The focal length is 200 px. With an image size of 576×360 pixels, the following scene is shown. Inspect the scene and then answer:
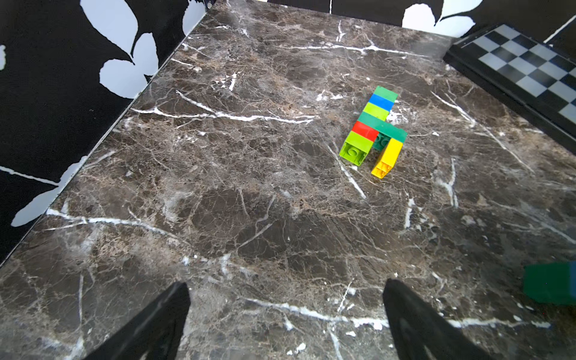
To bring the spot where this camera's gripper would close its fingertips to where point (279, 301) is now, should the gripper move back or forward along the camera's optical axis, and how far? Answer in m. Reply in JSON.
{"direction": "forward", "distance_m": 0.110}

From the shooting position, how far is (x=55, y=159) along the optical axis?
0.957 ft

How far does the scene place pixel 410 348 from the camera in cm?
7.9

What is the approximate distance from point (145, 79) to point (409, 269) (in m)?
0.526

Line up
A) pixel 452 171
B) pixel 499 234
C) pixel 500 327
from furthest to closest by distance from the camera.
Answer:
1. pixel 452 171
2. pixel 499 234
3. pixel 500 327

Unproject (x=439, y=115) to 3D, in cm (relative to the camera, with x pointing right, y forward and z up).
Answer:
(24.7, 31.7, 8.7)

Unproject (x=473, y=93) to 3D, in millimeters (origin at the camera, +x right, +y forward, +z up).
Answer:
(322, 339, 127)

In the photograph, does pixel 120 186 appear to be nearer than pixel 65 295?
No

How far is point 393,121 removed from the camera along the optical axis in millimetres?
310

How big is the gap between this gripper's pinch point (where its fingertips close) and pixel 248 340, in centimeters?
14.0

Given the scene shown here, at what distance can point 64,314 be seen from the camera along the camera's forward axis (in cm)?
19.8

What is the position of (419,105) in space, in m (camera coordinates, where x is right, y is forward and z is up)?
(0.221, 0.326, 0.105)

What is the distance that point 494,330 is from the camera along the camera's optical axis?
0.197m

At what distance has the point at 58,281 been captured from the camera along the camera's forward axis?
0.690 ft

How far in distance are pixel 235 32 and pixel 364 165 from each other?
13.96 inches

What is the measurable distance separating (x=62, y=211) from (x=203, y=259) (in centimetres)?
18.5

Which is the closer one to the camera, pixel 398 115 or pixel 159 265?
pixel 159 265

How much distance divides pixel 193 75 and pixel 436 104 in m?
0.408

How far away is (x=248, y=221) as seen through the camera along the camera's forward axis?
0.789ft

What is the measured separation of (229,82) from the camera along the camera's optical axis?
1.125ft

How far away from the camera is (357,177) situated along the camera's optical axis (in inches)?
10.54

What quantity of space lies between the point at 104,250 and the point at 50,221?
0.082 meters

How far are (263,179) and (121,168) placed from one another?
0.190 metres

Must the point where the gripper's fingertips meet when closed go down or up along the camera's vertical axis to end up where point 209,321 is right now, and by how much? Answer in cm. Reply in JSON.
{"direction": "down", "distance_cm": 8.4}

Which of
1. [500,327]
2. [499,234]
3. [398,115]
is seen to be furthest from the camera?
[398,115]

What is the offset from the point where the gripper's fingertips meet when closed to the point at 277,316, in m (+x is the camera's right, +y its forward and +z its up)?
(-0.005, 0.105, -0.081)
